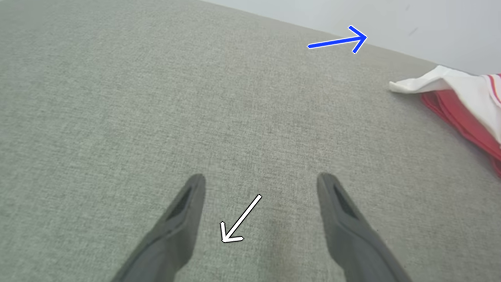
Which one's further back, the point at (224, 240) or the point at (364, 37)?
point at (364, 37)
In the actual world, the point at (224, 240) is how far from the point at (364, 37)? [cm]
57.4
